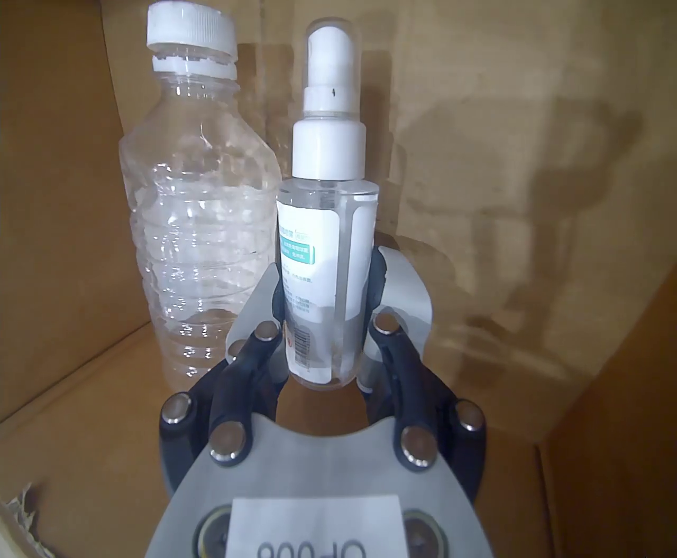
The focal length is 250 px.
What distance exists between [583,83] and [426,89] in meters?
0.048

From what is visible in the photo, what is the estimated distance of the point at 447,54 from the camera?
3.18 inches

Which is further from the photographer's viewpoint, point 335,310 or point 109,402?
point 109,402

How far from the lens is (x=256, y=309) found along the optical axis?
9.6cm

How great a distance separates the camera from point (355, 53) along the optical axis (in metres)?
0.074

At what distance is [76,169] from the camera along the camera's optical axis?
5.54 inches

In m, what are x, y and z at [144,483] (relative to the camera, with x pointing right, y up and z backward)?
(-0.087, -0.100, -0.110)

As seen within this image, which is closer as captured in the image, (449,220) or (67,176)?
(449,220)

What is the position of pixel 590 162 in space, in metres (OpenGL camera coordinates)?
(0.087, 0.036, -0.076)

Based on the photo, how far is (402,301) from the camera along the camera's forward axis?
0.092 meters

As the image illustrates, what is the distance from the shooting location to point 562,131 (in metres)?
0.076

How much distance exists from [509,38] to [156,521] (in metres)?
0.225

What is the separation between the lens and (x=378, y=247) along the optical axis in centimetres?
11.4

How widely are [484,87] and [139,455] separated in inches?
8.60

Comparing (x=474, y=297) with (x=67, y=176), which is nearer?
(x=474, y=297)

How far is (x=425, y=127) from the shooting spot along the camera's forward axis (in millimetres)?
92

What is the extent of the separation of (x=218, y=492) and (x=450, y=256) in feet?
0.358
